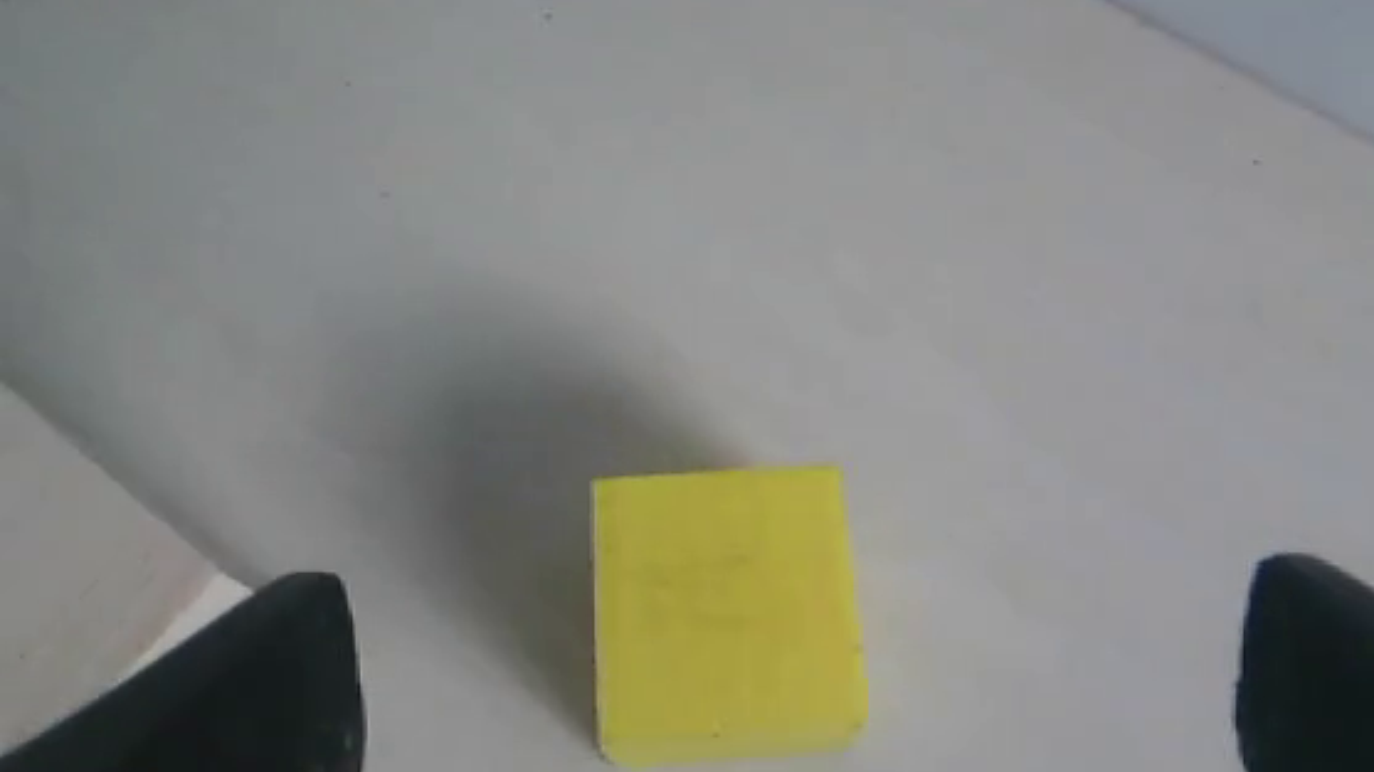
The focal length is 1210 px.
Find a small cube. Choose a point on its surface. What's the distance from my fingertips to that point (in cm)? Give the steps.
Where the fingertips would meet: at (802, 657), depth ≈ 12.0 cm
Small cube: at (726, 578), depth ≈ 28.1 cm
Ahead = object depth - fingertip depth = 28.1 - 12.0 = 16.1 cm
Right of the fingertips ≈ -1.5 cm
Down from the fingertips ≈ 2.7 cm
Straight-line distance = √(ahead² + right² + down²) = √(16.1² + (-1.5)² + 2.7²) = 16.4 cm
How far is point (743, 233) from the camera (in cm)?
38.4
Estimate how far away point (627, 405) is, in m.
0.359
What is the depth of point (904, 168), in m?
0.398
